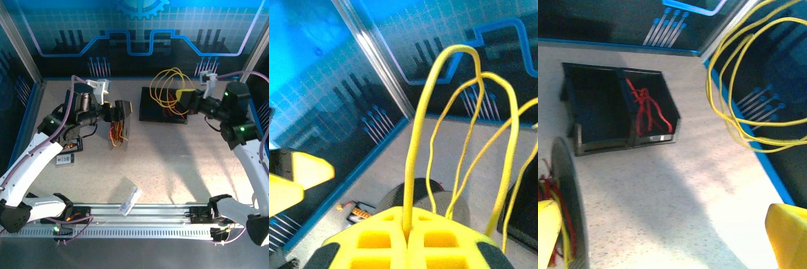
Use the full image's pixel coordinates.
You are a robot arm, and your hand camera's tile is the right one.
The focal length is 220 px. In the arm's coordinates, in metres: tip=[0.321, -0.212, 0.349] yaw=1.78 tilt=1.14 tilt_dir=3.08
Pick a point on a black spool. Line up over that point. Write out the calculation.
Black spool: pixel (565, 193)
Spot straight below the gripper: (577, 249)
Offset right in the image ≈ -0.023 m
Offset up in the image ≈ 0.056 m
Image right, in the arm's axes = (cos(yaw), sin(yaw)) = (cos(1.78), sin(1.78)) = (-0.208, 0.978)
Image up, in the arm's axes = (-sin(yaw), cos(yaw)) = (-0.978, -0.208)
Move = offset right · image right + offset up · image up = -0.023 · (-0.208, 0.978) + 0.056 · (-0.978, -0.208) = (-0.050, -0.034) m
Goal = tip + move = (0.321, -0.212) + (-0.050, -0.034) = (0.271, -0.246) m
Distance to move = √((-0.050)² + (-0.034)²) = 0.060 m
Lined up to begin with (within 0.02 m)? 0.060 ≥ 0.02, so no
